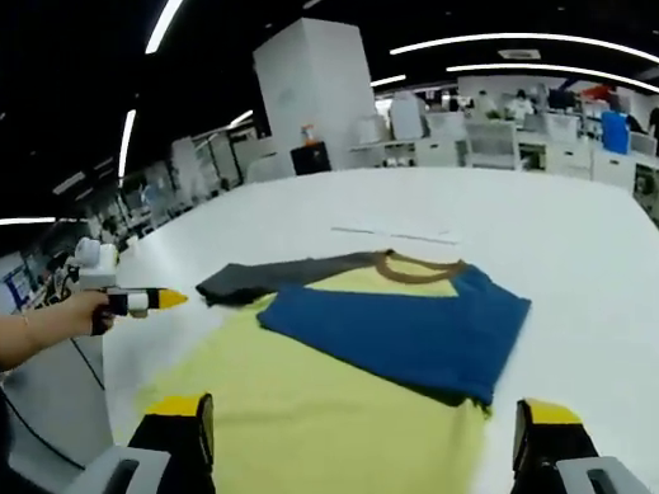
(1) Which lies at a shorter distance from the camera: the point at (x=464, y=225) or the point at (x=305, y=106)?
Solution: The point at (x=464, y=225)
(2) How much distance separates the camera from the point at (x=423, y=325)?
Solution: Approx. 0.26 m
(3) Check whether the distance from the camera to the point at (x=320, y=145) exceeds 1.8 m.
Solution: Yes
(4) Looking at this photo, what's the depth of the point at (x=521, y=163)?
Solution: Approx. 1.66 m
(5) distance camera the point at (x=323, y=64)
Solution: Approx. 2.59 m
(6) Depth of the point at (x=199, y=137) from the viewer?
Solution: Approx. 5.15 m
